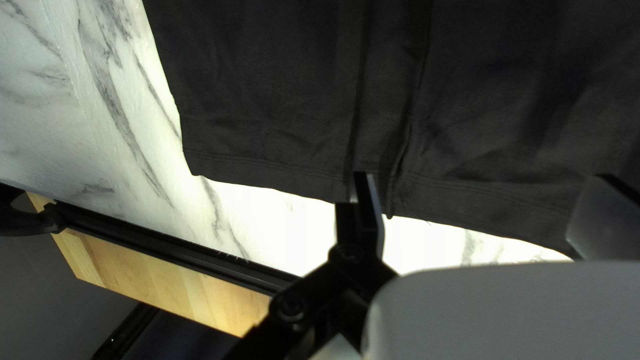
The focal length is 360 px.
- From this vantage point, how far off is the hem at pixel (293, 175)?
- Its depth is about 23.7 cm.
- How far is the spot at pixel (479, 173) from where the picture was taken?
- Looks like 19.4 cm.
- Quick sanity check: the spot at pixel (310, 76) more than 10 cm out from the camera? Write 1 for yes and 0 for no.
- 1
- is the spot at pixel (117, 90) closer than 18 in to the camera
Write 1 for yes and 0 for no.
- 1
